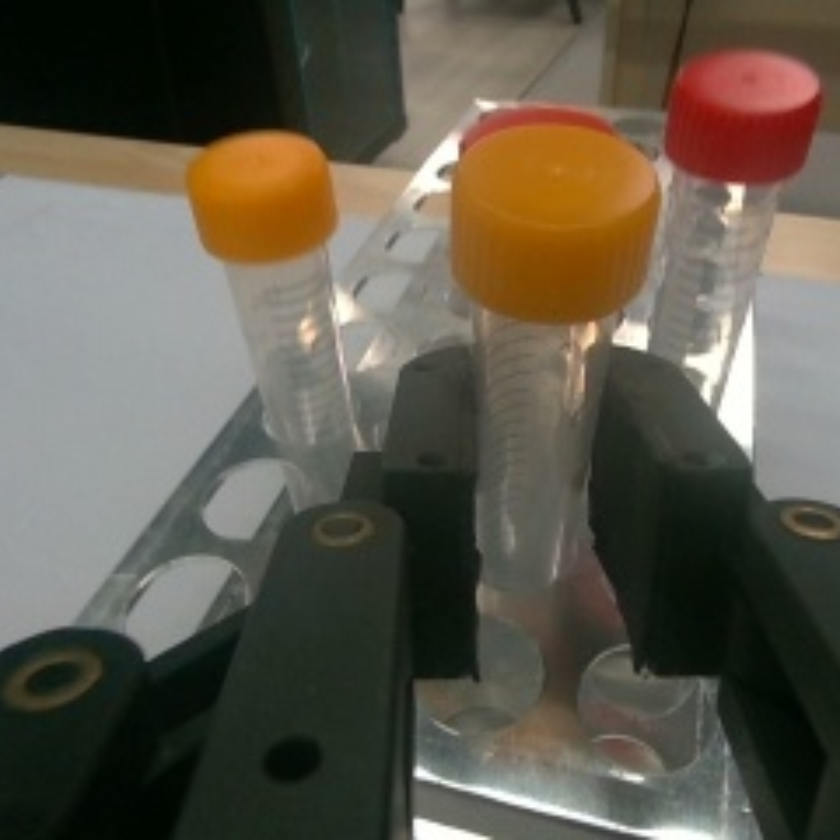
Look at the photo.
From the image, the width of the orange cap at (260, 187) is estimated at 0.019 metres.
